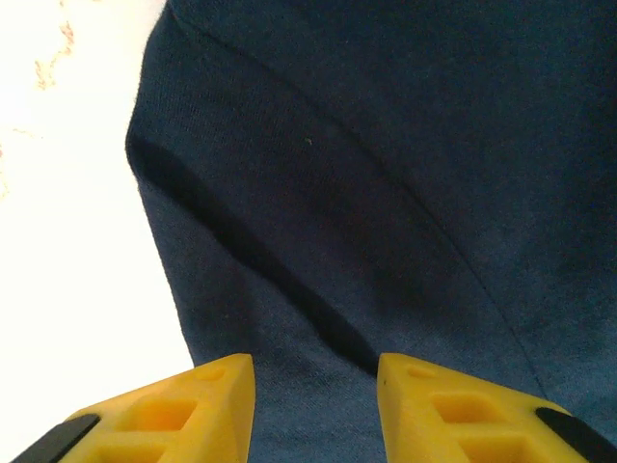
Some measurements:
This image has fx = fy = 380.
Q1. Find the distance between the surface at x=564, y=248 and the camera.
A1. Approximately 10.7 cm.

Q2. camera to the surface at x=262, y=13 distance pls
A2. Approximately 8.6 cm.

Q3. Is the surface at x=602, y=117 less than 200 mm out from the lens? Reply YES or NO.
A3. YES.

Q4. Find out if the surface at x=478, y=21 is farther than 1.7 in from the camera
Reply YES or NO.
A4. YES.

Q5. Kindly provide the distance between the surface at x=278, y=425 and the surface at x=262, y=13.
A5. Approximately 12.2 cm.

